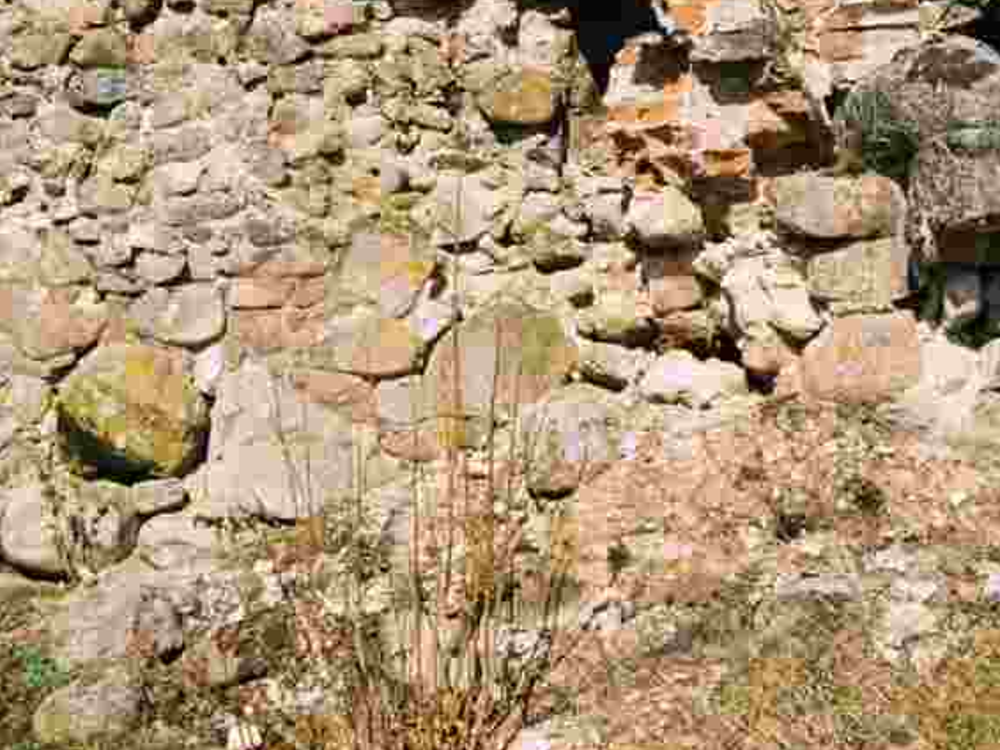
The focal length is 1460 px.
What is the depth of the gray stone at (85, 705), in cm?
460.9
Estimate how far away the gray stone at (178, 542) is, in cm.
578.5
